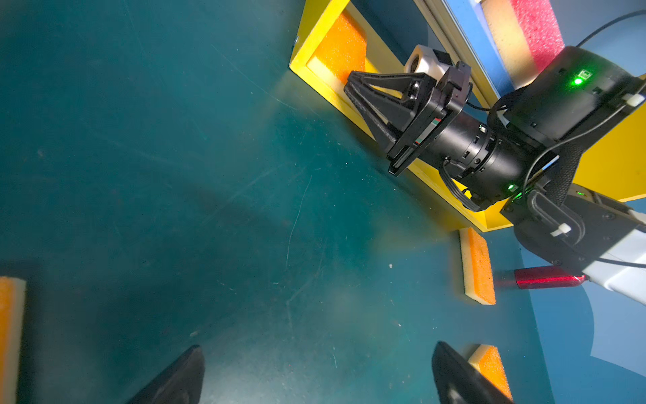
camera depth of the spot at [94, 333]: 110 mm
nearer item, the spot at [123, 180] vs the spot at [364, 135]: the spot at [123, 180]
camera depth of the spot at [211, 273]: 147 mm
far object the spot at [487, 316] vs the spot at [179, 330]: the spot at [487, 316]
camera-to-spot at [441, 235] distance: 360 mm
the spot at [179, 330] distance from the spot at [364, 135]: 267 mm
